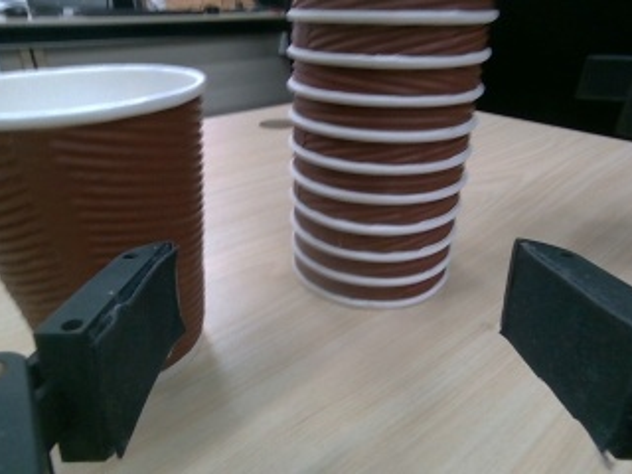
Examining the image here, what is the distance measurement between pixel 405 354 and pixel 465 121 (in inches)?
4.05

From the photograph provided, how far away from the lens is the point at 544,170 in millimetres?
393

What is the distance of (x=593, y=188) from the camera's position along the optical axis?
1.168 feet

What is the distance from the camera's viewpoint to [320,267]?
21.3 cm

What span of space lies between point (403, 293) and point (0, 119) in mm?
172

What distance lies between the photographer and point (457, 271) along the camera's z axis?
244mm

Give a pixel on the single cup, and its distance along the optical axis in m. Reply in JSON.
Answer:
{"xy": [68, 186], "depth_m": 0.113}

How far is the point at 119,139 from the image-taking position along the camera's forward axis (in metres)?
0.114

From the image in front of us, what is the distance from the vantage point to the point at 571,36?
68.8 cm

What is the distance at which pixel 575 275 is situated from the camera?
2.76 inches

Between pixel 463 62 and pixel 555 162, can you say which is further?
pixel 555 162

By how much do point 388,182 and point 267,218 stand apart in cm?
13.5

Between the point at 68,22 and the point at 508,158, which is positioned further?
the point at 68,22

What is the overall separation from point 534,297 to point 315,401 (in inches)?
4.24

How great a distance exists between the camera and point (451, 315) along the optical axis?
0.210 metres

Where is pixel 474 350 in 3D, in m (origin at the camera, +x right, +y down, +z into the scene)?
(0.069, 0.050, 0.189)

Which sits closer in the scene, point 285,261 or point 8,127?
point 8,127

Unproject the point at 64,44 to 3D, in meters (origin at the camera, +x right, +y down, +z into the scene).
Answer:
(-0.722, -0.552, 1.195)
